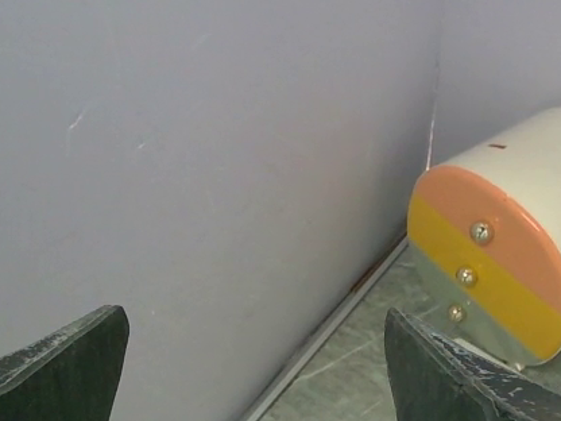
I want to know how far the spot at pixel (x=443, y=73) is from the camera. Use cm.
I'd say 69.0 centimeters.

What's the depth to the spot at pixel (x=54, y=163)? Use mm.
It's 315 millimeters away.

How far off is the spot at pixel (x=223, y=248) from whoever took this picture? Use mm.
Approximately 481 millimeters.

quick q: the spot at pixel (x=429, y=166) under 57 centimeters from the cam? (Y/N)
N

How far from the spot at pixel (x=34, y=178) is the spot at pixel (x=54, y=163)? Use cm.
Somewhere around 1.5 centimeters.

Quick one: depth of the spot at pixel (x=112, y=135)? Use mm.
Close to 339 millimeters.

